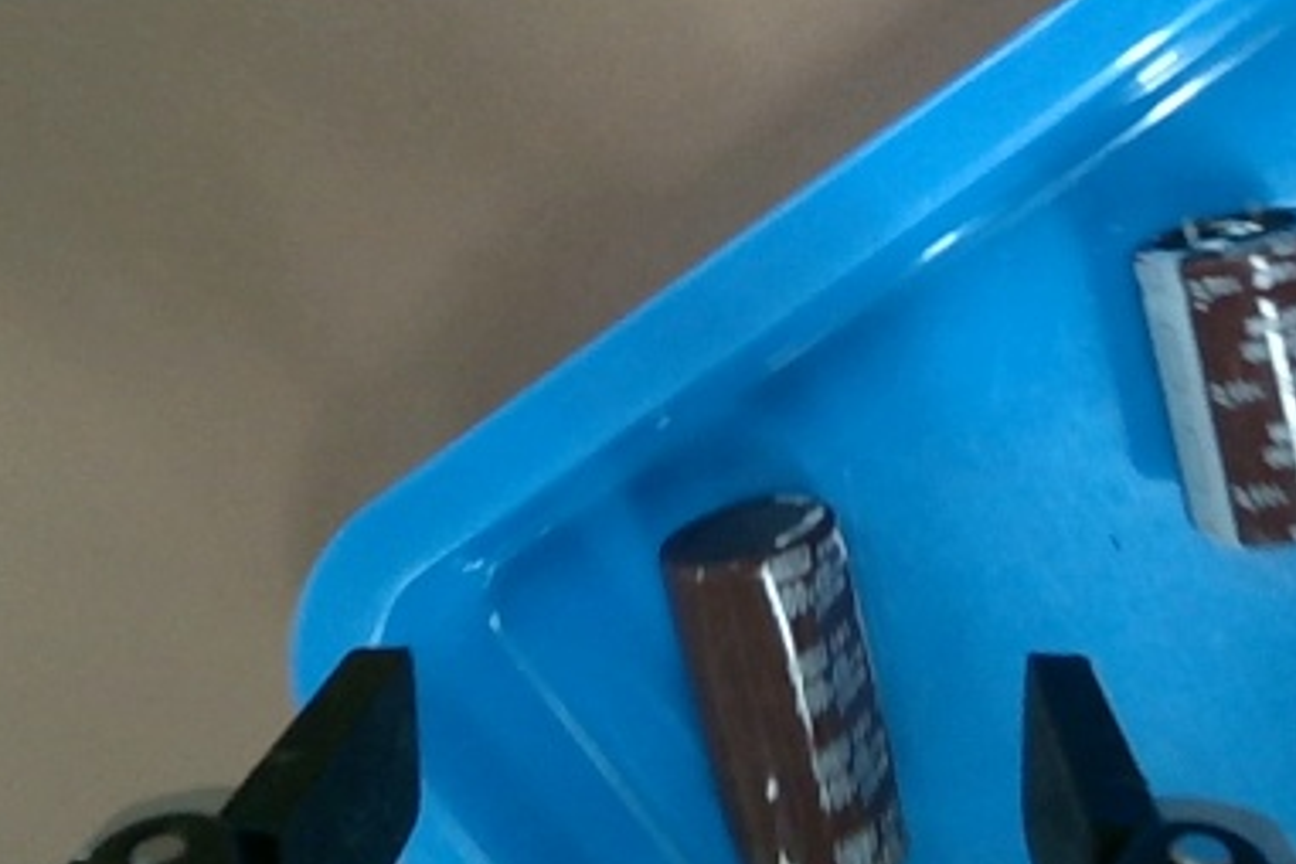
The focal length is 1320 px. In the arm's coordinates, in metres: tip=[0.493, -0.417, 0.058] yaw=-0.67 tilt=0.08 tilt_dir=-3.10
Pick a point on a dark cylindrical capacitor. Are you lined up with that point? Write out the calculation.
Dark cylindrical capacitor: at (763, 593)
Going straight down, the gripper lands at: (748, 618)
Gap right in the image ≈ 0.003 m
Gap up in the image ≈ 0.005 m
Image right, in the arm's axes = (cos(yaw), sin(yaw)) = (cos(-0.67), sin(-0.67)) = (0.784, -0.621)
Image up, in the arm's axes = (-sin(yaw), cos(yaw)) = (0.621, 0.784)
Move = gap right × image right + gap up × image up = 0.003 × (0.784, -0.621) + 0.005 × (0.621, 0.784) = (0.005, 0.002) m
Goal = tip + move = (0.493, -0.417) + (0.005, 0.002) = (0.498, -0.415) m
Distance to move = √(0.005² + 0.002²) = 0.005 m
Lined up (within 0.02 m)? 0.005 < 0.02, so yes
